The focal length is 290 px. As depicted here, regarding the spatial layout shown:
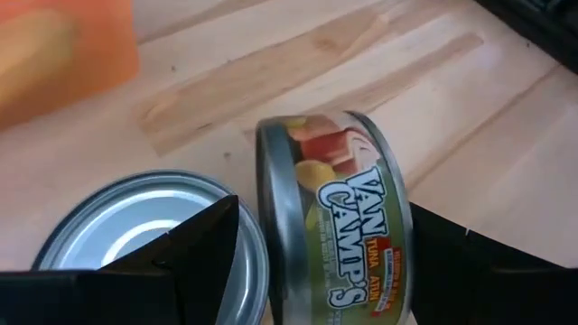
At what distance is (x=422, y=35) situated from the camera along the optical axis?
0.835 feet

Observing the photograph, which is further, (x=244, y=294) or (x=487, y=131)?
(x=487, y=131)

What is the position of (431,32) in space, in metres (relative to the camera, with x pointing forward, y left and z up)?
(0.259, -0.126, 0.114)

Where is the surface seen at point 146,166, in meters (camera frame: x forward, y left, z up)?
(0.162, 0.078, -0.003)

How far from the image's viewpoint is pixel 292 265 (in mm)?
76

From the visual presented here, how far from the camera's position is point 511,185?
0.19 m

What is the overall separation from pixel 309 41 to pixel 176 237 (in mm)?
199

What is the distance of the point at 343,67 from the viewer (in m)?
0.22

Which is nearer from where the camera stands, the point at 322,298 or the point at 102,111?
the point at 322,298

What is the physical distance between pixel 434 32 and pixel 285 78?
0.15 meters

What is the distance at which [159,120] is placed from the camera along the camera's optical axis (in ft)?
0.58

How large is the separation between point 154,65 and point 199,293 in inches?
6.71

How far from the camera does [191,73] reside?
197 millimetres

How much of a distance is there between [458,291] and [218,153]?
5.39 inches

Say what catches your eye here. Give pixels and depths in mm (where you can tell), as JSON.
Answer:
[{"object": "upright can", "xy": [148, 236]}, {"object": "tuna can", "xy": [339, 212], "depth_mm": 76}]

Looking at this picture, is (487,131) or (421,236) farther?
(487,131)

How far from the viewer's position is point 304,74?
21.2cm

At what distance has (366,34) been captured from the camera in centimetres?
24.4
